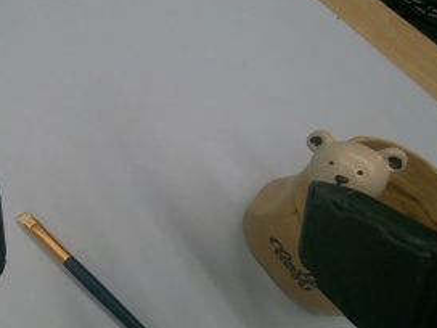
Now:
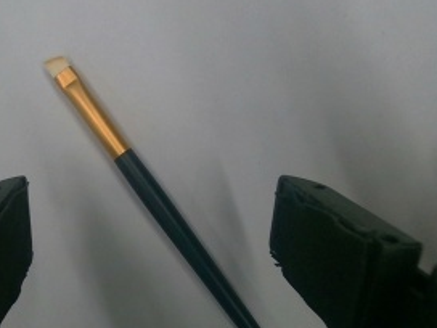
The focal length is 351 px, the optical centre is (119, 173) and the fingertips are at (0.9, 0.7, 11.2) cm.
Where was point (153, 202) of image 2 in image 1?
[90, 284]
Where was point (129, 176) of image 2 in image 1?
[72, 270]
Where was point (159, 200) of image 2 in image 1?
[93, 281]
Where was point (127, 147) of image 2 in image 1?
[70, 254]
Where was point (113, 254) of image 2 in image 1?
[69, 324]
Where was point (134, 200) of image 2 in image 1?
[77, 287]
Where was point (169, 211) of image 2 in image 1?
[100, 287]
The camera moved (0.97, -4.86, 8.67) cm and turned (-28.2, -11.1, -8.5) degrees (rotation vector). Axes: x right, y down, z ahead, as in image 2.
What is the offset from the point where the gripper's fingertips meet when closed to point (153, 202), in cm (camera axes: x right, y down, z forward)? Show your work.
Match in image 1: (90, 284)
Lens distortion: small
Without the rotation = (90, 284) rotated by (28.2, 11.1, 8.5) degrees = (156, 107)
Parallax in y = 107 - 202 = -95 px
Pixels from centre = 107 - 173 = -66 px
Depth = (focal length * move down - pixels from centre * move ahead) / parallax = (351 * (-4.86) - (-66) * 8.67) / (-95) = (-1705.86 - (-572.22)) / (-95) = -1133.64 / (-95) = 11.9 cm
Right of the camera = (x - centre x) * depth / focal length = (153 - 119) * 11.9 / 351 = 1.2 cm
Down from the camera = (y - centre y) * depth / focal length = (202 - 173) * 11.9 / 351 = 1.0 cm
Offset = (right, down, depth) - fingertips = (1.2, 1.0, 11.9) - (0.9, 0.7, 11.2) = (0.3, 0.3, 0.7) cm
Between the fingers? maybe
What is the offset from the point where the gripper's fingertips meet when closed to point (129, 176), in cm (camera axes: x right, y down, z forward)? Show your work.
Match in image 1: (72, 270)
Lens distortion: small
Without the rotation = (72, 270) rotated by (28.2, 11.1, 8.5) degrees = (141, 91)
Parallax in y = 91 - 176 = -85 px
Pixels from centre = 91 - 173 = -82 px
Depth = (focal length * move down - pixels from centre * move ahead) / parallax = (351 * (-4.86) - (-82) * 8.67) / (-85) = (-1705.86 - (-710.94)) / (-85) = -994.92 / (-85) = 11.7 cm
Right of the camera = (x - centre x) * depth / focal length = (129 - 119) * 11.7 / 351 = 0.3 cm
Down from the camera = (y - centre y) * depth / focal length = (176 - 173) * 11.7 / 351 = 0.1 cm
Offset = (right, down, depth) - fingertips = (0.3, 0.1, 11.7) - (0.9, 0.7, 11.2) = (-0.6, -0.6, 0.5) cm
Between the fingers? maybe
